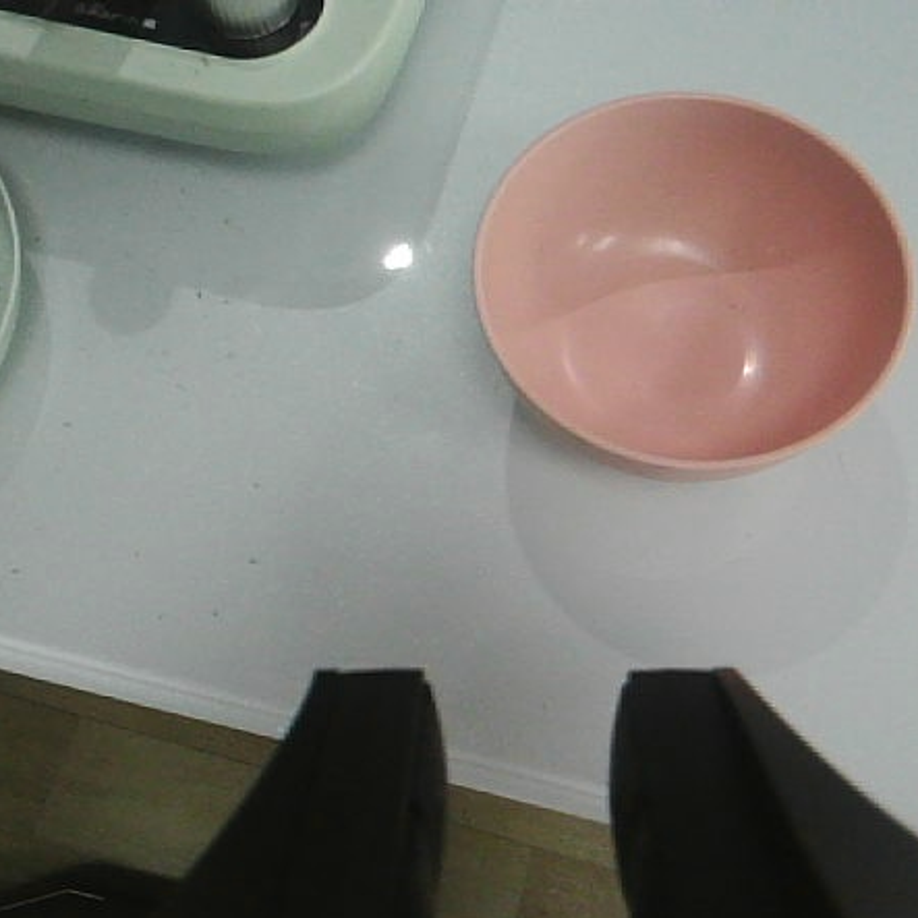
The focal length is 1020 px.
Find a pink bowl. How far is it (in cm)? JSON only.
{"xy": [691, 274], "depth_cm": 36.8}
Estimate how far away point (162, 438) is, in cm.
35.7
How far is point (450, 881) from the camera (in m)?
1.056
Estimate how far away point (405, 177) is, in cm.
39.8
